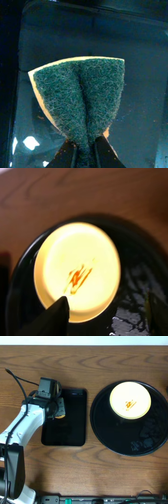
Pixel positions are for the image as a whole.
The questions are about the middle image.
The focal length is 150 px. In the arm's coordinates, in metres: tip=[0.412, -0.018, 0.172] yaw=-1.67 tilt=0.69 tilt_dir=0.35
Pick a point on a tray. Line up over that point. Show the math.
Tray: pixel (139, 285)
Spot straight below the gripper: (139, 289)
Error right in the picture ≈ 0.001 m
Error up in the picture ≈ 0.008 m
Picture right, in the arm's axes = (cos(yaw), sin(yaw)) = (cos(-1.67), sin(-1.67)) = (-0.099, -0.995)
Picture up, in the arm's axes = (-sin(yaw), cos(yaw)) = (0.995, -0.099)
Move = error right × picture right + error up × picture up = 0.001 × (-0.099, -0.995) + 0.008 × (0.995, -0.099) = (0.008, -0.002) m
Target = tip + move = (0.412, -0.018) + (0.008, -0.002) = (0.420, -0.020) m
Length of the move = √(0.008² + (-0.002)²) = 0.008 m
Lined up before moving (within 0.02 m)? 0.008 < 0.02, so yes
